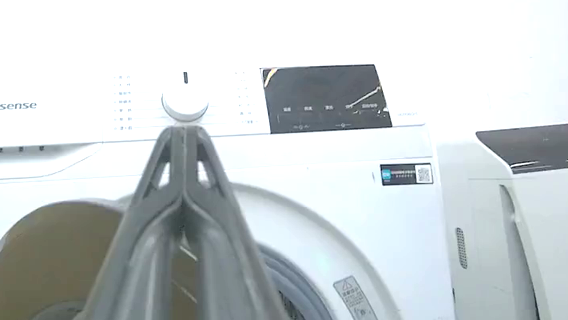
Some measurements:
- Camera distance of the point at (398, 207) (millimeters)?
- 503mm
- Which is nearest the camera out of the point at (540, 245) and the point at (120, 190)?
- The point at (120, 190)
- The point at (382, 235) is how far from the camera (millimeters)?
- 495mm
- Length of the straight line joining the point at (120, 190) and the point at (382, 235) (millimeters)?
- 303mm
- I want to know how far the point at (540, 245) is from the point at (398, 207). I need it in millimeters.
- 391mm
